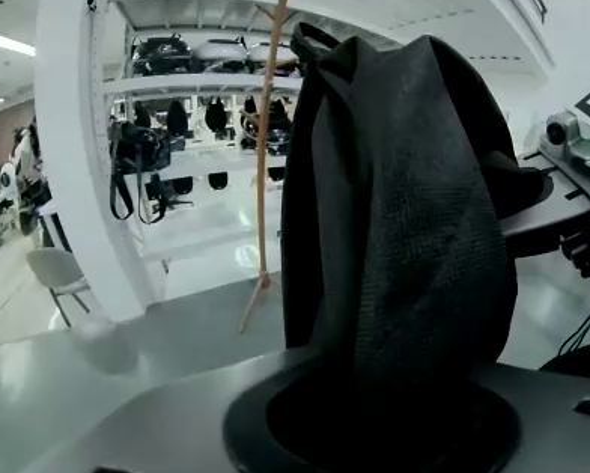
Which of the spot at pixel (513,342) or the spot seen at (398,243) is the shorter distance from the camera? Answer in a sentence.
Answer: The spot seen at (398,243) sits closer.
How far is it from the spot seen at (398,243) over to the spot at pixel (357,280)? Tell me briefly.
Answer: 0.9 inches
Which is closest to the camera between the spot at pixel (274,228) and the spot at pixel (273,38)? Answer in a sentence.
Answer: The spot at pixel (273,38) is closest.
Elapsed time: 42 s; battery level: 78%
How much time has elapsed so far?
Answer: So far, 42 seconds have elapsed.
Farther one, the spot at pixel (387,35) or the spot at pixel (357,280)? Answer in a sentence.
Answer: The spot at pixel (387,35) is the more distant one.
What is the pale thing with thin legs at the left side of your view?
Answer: A chair.
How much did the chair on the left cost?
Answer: Can't tell from the photo.
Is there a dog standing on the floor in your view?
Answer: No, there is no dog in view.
